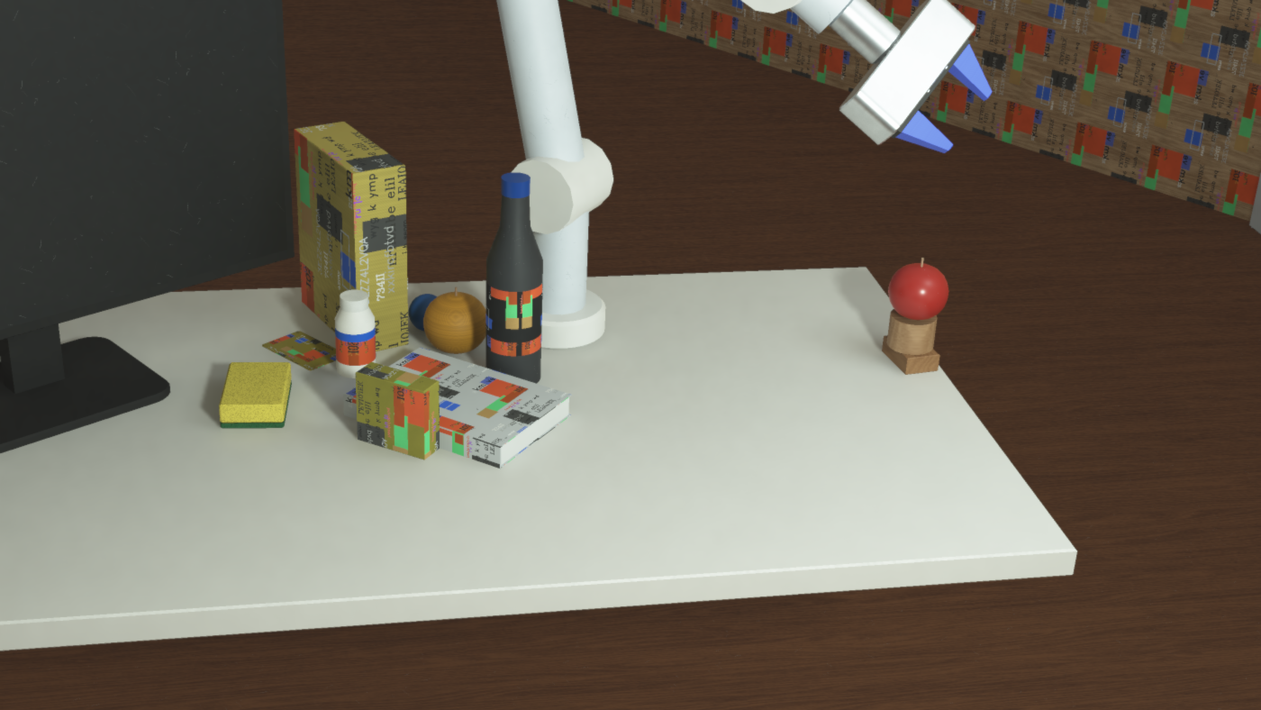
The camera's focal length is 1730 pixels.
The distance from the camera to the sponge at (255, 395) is 5.8 ft.
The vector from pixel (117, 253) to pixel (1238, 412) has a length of 7.8 ft.
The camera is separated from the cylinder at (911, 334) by 6.3 ft.
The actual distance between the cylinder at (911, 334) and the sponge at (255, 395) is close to 2.3 ft.
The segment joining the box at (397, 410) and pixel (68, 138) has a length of 1.4 ft.
